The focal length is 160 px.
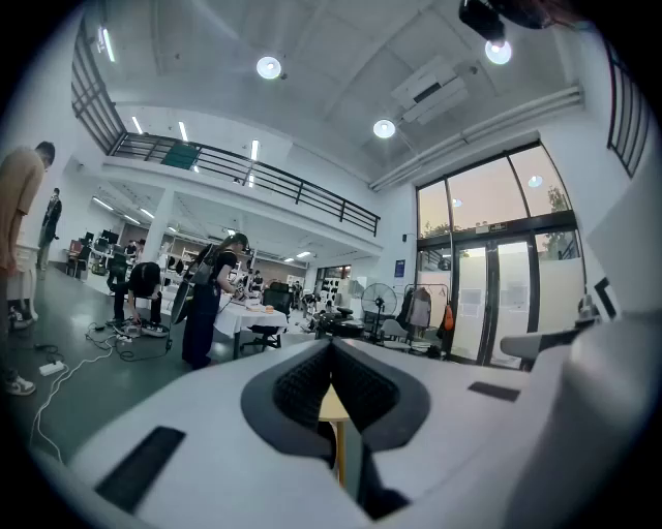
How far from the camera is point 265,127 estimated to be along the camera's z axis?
10.270 ft

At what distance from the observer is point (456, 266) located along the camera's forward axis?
9.164 ft

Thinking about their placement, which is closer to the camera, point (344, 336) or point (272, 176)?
point (344, 336)

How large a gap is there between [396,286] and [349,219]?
7.399 feet

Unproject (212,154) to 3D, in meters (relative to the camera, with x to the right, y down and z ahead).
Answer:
(-2.679, -2.539, 2.651)

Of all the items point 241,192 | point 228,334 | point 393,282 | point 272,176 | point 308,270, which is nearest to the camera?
point 228,334

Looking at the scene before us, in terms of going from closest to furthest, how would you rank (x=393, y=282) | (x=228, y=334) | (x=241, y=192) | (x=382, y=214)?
(x=228, y=334) < (x=241, y=192) < (x=393, y=282) < (x=382, y=214)

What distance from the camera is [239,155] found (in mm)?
2833

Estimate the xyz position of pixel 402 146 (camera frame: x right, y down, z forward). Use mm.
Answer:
(2289, -3654, 3870)

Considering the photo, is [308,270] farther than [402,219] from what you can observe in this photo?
Yes

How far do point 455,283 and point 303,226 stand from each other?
3513 mm

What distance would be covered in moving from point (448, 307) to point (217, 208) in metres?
5.581

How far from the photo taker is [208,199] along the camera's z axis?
246.0cm

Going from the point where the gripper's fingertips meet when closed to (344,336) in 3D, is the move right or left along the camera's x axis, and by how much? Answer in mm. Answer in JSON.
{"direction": "right", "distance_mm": 63}

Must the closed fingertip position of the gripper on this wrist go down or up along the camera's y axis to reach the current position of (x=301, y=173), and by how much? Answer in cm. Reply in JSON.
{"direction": "up", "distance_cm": 246.7}

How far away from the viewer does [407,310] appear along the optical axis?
3.078 m

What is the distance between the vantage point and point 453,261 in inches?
111.66

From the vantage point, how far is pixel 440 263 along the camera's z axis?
3.218m

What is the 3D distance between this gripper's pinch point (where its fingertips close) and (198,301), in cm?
165.4

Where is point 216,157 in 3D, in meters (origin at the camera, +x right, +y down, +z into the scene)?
(-2.475, -2.364, 2.602)

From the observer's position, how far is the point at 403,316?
3.113 metres

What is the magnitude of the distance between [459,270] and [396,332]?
1984 mm

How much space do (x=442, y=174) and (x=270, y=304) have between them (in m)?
5.146

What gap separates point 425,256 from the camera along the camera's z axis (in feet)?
11.783

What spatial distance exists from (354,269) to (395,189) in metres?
3.018

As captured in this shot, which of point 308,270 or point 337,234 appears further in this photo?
point 308,270

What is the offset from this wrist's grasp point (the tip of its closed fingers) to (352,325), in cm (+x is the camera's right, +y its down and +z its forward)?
(9.7, 22.4, 55.4)
